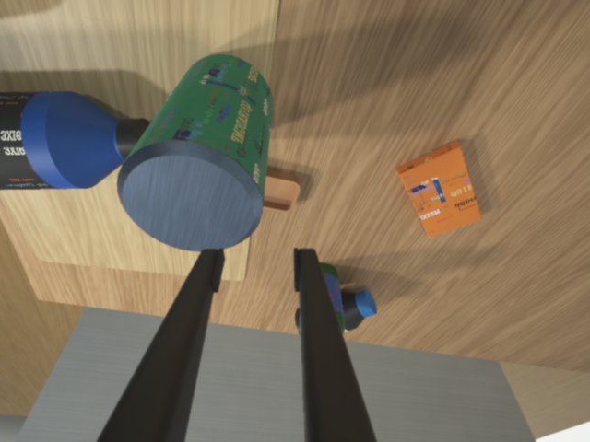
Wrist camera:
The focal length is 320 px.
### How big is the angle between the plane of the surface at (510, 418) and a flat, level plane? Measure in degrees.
90

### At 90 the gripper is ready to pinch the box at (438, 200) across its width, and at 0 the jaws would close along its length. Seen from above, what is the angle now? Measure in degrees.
58

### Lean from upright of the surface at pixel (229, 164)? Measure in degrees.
44

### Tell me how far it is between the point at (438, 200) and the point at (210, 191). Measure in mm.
223

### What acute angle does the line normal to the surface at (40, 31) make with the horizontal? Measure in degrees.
90

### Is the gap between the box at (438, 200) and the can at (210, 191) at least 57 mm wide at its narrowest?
Yep

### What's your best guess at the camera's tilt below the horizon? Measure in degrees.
47

